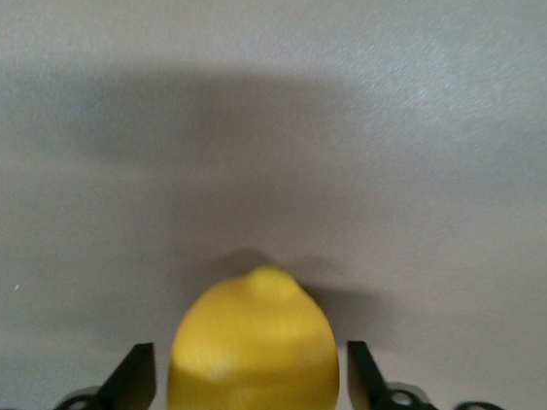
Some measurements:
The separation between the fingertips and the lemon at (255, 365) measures 4.4 centimeters.
